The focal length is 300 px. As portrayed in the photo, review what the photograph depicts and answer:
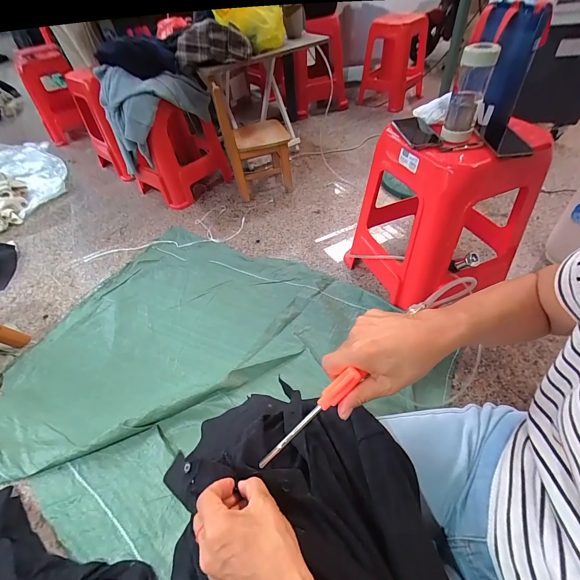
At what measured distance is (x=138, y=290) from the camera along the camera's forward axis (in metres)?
1.160

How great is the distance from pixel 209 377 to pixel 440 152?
2.772 feet

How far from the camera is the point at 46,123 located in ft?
6.925

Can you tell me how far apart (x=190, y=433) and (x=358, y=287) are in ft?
2.274

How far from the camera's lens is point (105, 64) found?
116.0 cm

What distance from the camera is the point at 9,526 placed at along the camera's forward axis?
2.158ft

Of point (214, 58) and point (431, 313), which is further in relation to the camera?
point (214, 58)

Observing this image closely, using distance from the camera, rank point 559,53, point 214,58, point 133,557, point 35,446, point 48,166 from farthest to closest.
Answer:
point 48,166, point 559,53, point 214,58, point 35,446, point 133,557

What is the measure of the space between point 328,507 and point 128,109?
1.445 meters

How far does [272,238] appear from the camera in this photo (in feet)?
4.280

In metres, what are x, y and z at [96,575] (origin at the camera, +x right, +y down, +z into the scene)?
(-0.391, 0.578, 0.613)

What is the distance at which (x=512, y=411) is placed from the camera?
442 millimetres

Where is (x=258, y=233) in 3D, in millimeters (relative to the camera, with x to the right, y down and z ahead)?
(-139, -249, 1336)

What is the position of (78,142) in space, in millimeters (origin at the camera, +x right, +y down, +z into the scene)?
(-1528, -1061, 2185)

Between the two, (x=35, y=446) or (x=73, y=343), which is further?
(x=73, y=343)

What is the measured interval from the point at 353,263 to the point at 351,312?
219 millimetres

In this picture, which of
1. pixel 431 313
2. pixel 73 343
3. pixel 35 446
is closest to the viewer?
pixel 431 313

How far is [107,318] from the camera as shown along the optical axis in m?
1.093

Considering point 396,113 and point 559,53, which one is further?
point 396,113

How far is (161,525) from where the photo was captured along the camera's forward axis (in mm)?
684

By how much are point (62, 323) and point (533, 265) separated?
172.7 centimetres

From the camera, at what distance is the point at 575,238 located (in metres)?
0.870

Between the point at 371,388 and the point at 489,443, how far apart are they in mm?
219
